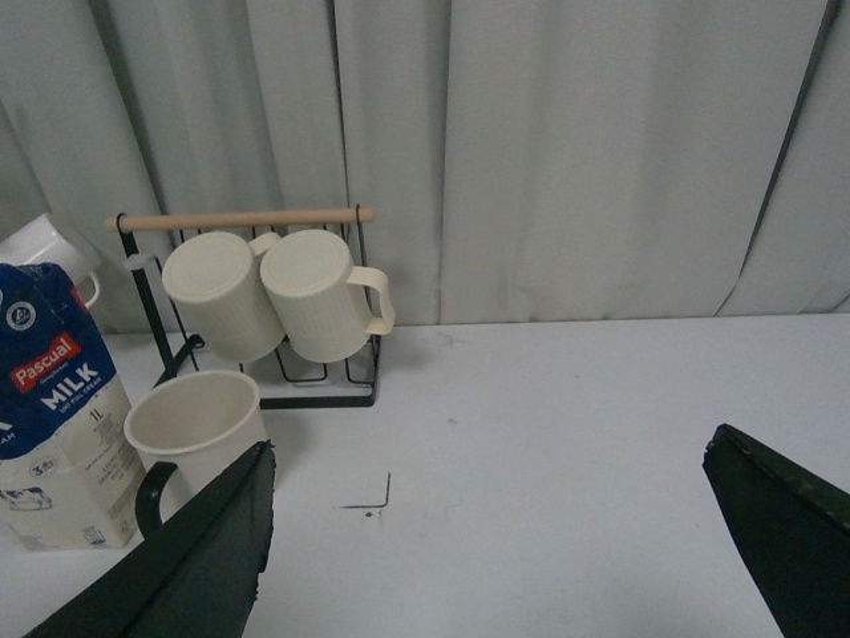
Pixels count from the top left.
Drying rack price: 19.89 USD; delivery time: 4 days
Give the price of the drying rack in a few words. 19.89 USD
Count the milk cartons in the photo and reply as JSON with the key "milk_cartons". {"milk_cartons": 1}
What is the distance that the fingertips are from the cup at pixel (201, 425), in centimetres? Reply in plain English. Looks like 39.7 cm.
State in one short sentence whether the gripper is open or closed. The gripper is open.
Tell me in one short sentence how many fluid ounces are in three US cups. Three US cups hold 24 US fluid ounces.
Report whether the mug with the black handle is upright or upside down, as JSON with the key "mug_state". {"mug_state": "upright"}
